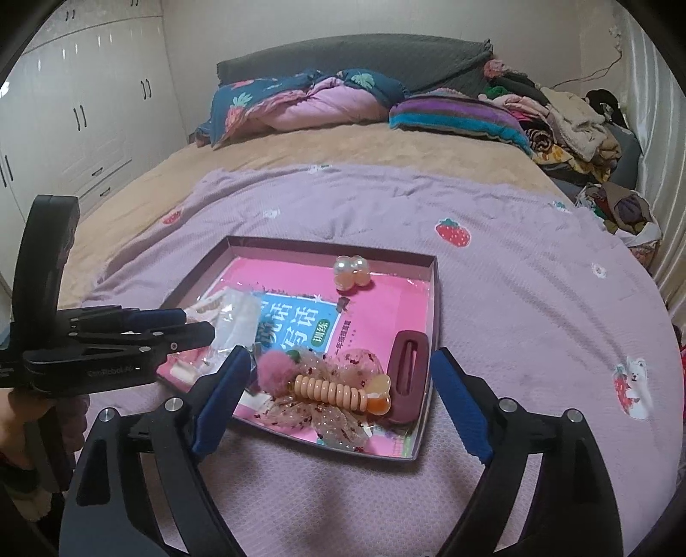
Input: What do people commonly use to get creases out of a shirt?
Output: An iron or a steamer
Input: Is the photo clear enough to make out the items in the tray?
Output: Yes, the items in the tray are reasonably clear and evenly lit.
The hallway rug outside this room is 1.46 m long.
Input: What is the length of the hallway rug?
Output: 1.46 m
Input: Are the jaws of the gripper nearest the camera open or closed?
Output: The jaws are open, with a wide gap between them.
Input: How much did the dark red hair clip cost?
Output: The photo can't tell me that.
Input: Is the maroon-walled tray near (x=433, y=317) further back in the scene than the spot near (x=377, y=300)?
Output: no
